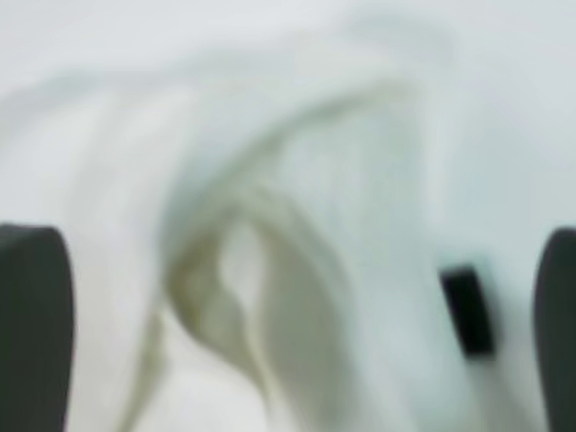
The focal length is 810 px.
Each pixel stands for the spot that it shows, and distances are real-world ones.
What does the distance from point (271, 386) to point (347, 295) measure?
1.16 inches

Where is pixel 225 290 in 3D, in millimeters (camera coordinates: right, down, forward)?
(-16, 20, 207)

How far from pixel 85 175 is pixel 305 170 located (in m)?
0.070

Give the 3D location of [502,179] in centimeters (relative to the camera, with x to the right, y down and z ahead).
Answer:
(4.9, -0.8, 18.6)

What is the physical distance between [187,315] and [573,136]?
0.339 ft

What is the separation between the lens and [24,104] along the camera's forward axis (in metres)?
0.254

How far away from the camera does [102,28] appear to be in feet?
0.808

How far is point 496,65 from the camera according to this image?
19.2 centimetres

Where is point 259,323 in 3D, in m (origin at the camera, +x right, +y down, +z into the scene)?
(-0.007, 0.027, 0.201)

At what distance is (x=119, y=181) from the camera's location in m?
0.228

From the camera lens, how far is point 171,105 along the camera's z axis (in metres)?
0.227

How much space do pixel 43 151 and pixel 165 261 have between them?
0.193ft

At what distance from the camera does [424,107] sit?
0.198m

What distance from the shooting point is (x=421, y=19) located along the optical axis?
0.663 feet

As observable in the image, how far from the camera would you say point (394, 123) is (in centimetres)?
19.9

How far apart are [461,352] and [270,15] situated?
10.1 centimetres

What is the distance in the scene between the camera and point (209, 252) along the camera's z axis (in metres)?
0.211
